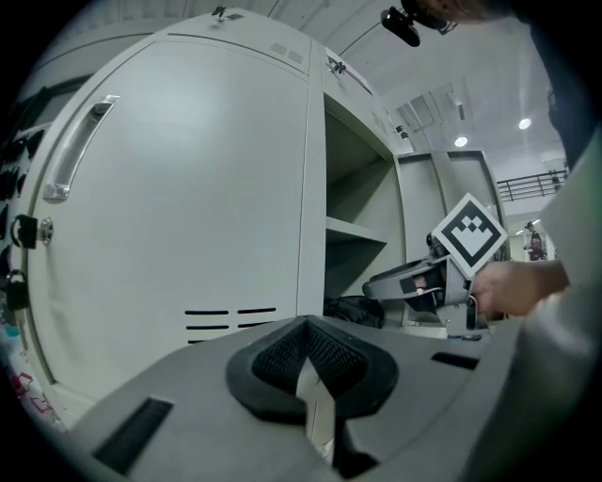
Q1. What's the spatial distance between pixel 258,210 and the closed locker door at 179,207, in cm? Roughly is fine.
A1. around 6 centimeters

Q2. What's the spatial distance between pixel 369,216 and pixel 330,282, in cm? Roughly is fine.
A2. around 26 centimeters

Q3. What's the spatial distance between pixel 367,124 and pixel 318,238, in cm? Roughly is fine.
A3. around 29 centimeters

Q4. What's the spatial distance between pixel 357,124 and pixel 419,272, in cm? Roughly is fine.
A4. around 29 centimeters

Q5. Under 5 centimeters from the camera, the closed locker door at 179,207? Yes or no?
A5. no

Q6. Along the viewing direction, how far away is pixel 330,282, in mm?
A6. around 484 millimeters

